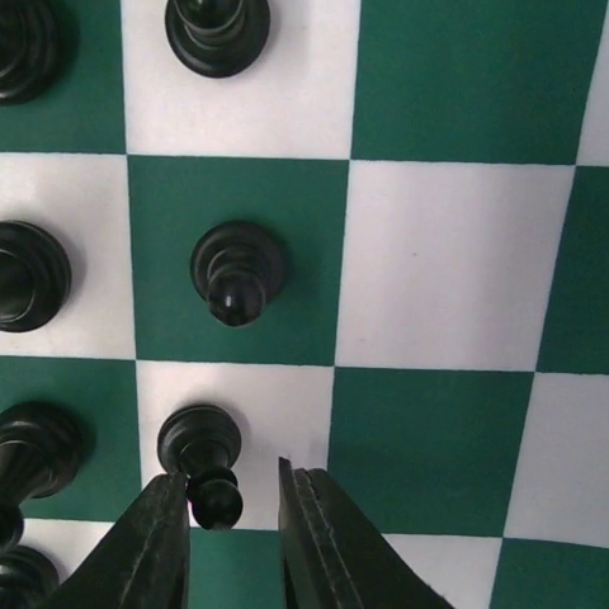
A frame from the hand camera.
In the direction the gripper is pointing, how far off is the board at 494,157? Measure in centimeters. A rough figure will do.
2 cm
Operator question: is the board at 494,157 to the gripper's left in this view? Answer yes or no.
No
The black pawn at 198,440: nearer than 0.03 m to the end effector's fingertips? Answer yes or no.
Yes
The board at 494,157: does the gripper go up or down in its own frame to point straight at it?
Up
